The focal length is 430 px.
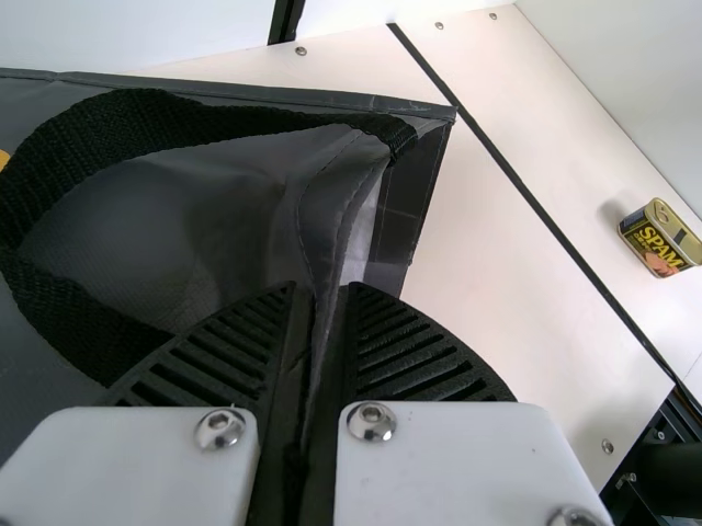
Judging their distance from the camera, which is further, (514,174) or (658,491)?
(514,174)

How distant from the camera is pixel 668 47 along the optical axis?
2.027ft

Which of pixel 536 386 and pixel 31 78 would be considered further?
pixel 536 386

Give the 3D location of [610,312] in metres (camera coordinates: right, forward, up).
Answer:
(0.312, 0.511, -0.068)

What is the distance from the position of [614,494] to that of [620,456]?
3.7 centimetres

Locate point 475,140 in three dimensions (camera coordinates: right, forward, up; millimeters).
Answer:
(163, 560, 152)

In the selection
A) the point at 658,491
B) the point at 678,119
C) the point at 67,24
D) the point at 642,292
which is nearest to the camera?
the point at 67,24

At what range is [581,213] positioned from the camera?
57.3 cm

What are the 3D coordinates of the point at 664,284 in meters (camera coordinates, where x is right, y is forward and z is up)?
(0.422, 0.570, -0.038)

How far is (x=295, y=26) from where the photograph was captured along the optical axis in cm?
50.7

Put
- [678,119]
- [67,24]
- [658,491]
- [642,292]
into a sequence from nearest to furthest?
[67,24]
[658,491]
[642,292]
[678,119]

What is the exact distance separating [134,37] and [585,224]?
56.7 cm

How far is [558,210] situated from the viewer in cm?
55.9

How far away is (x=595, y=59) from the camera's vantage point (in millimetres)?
698

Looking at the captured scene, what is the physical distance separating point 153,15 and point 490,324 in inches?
17.51

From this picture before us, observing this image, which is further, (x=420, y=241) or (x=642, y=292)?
(x=642, y=292)

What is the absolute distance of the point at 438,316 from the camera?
427 millimetres

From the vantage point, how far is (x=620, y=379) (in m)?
0.473

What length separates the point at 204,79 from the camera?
0.451m

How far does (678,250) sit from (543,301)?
0.701 feet

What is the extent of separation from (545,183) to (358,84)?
0.281 metres

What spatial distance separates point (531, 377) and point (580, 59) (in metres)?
0.571

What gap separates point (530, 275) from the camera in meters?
0.492
